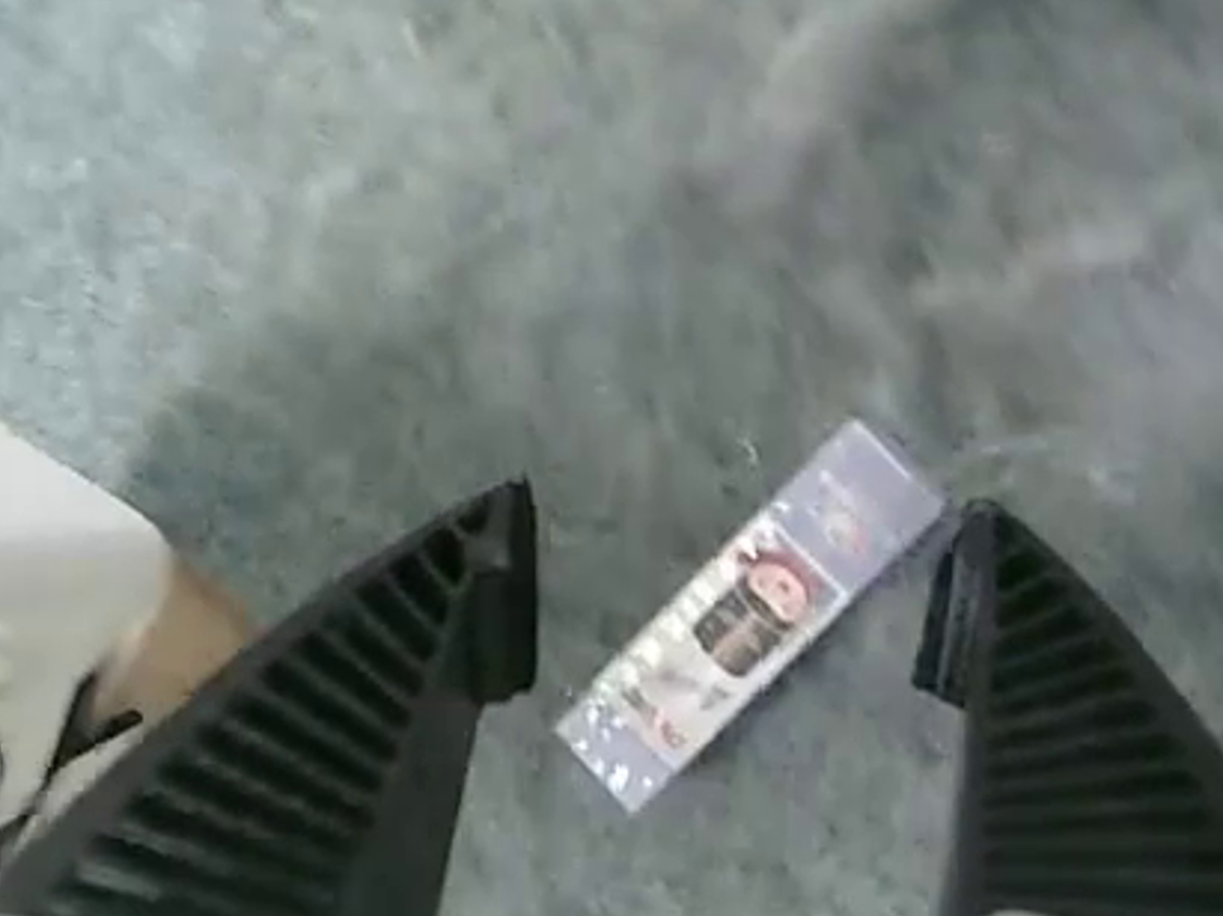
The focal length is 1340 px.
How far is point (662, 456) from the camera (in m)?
0.20
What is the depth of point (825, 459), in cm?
18.7
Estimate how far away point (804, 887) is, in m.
0.19
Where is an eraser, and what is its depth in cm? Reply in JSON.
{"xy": [846, 515], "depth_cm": 18.5}
